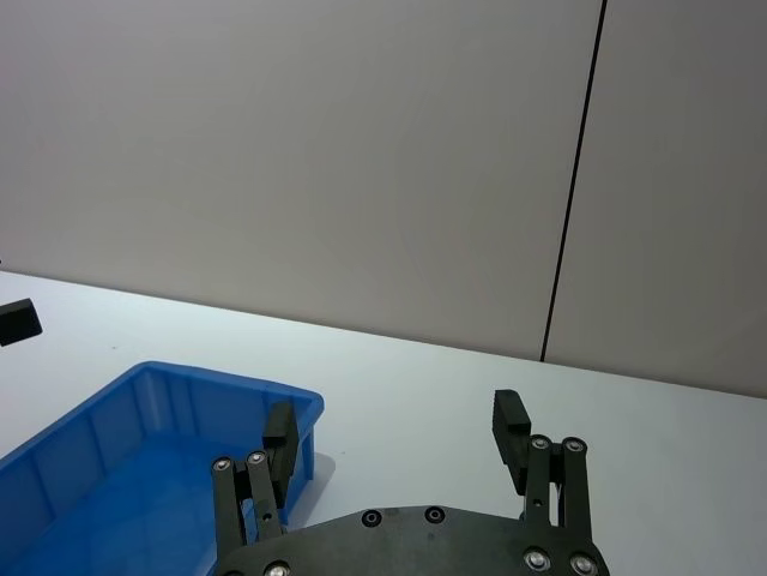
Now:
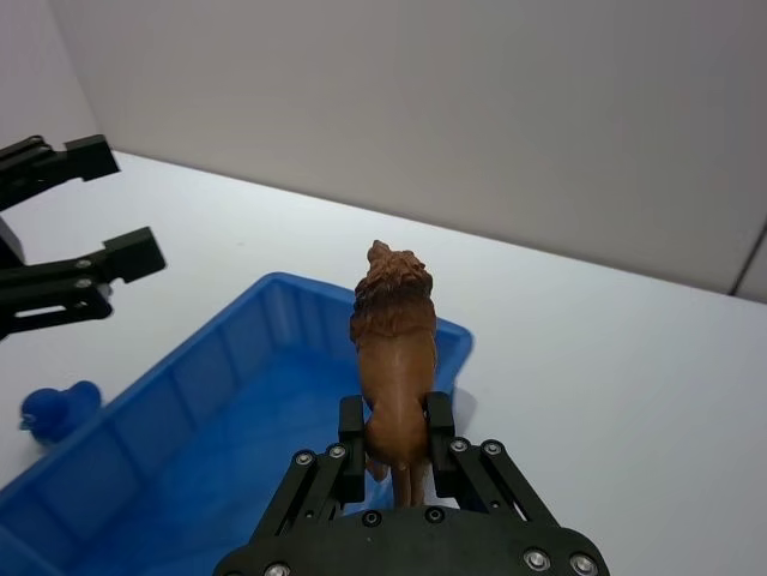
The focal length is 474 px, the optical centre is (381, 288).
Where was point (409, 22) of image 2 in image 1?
[268, 156]
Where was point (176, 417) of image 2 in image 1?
[35, 506]
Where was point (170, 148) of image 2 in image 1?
[38, 262]
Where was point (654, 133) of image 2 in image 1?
[460, 239]
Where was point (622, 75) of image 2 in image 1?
[430, 197]
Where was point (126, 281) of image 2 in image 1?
[8, 347]
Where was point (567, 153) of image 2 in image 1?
[401, 255]
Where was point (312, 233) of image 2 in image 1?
[185, 334]
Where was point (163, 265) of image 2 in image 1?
[39, 331]
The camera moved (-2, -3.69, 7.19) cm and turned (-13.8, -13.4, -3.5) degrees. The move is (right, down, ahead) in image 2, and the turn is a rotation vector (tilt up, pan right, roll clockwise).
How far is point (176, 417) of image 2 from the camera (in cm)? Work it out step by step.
In image 1: (35, 506)
Lens distortion: small
Corrected for the turn = (35, 506) rotated by (13.8, 13.4, 3.5) degrees = (192, 347)
Shift in y = 347 - 417 = -70 px
Pixels from centre = 347 - 288 = 59 px
Depth = (focal length * move down - pixels from centre * move ahead) / shift = (474 * (-3.69) - 59 * 7.19) / (-70) = (-1749.06 - 424.21) / (-70) = -2173.27 / (-70) = 31.0 cm
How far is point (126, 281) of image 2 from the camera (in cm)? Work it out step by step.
In image 1: (8, 347)
Lens distortion: small
Corrected for the turn = (8, 347) rotated by (13.8, 13.4, 3.5) degrees = (162, 215)
Shift in y = 215 - 281 = -66 px
Pixels from centre = 215 - 288 = -73 px
Depth = (focal length * move down - pixels from centre * move ahead) / shift = (474 * (-3.69) - (-73) * 7.19) / (-66) = (-1749.06 - (-524.87)) / (-66) = -1224.19 / (-66) = 18.5 cm
